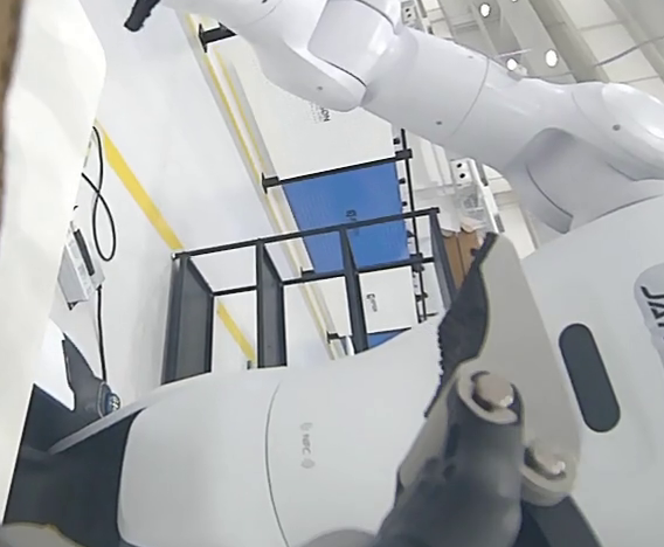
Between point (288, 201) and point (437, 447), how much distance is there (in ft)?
13.22

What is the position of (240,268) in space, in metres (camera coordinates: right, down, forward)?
(-0.478, -0.024, 2.969)

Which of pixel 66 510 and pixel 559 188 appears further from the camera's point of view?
pixel 66 510

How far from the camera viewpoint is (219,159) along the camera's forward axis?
3.23m

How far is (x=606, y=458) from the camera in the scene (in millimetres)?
380

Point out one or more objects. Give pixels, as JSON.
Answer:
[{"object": "black metal frame rack", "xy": [296, 288]}]

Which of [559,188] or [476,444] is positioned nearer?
[476,444]

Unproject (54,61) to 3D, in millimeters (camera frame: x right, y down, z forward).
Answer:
(-288, -223, 527)

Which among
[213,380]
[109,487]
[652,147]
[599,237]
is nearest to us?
[599,237]

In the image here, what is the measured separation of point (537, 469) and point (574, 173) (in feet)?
1.66

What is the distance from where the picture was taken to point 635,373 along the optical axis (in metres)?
0.38

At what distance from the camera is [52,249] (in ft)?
1.59

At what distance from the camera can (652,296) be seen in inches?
15.56

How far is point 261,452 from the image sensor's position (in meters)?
0.52

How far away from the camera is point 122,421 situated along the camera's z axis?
71.3 centimetres

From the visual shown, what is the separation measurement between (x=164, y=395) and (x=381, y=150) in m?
3.54

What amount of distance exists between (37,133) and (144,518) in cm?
39.7

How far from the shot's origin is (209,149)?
3095 mm
